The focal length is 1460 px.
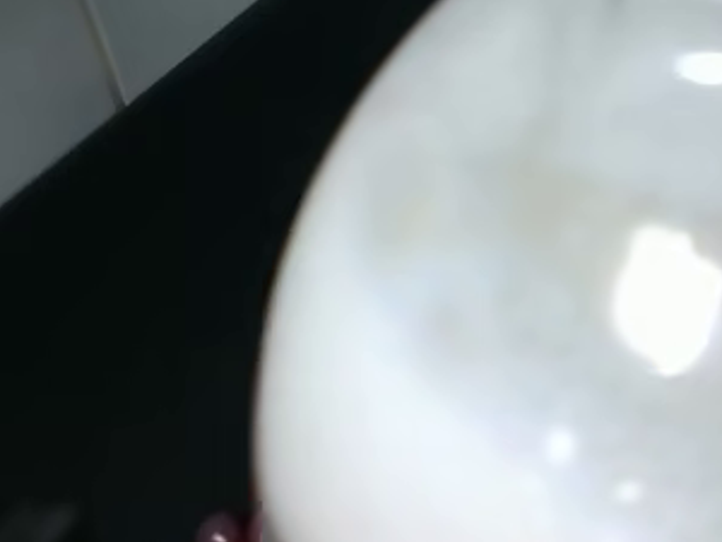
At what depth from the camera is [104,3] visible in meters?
0.600

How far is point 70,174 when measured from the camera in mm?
587

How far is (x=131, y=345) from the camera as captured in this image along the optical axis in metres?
0.525

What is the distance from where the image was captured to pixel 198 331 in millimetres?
526

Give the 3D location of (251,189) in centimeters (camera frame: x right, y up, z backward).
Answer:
(-4.2, 3.2, -56.9)

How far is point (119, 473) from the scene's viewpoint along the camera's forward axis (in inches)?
19.32

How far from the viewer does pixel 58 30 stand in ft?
1.931

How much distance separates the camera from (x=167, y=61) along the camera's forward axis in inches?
25.05

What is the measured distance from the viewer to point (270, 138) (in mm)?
586

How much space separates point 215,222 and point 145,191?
3.4cm

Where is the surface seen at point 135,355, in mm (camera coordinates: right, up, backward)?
(-78, -29, -522)

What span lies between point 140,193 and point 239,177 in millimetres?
38

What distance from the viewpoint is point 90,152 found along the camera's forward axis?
1.950ft

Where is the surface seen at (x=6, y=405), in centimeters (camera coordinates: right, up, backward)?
(-12.0, -4.6, -51.6)
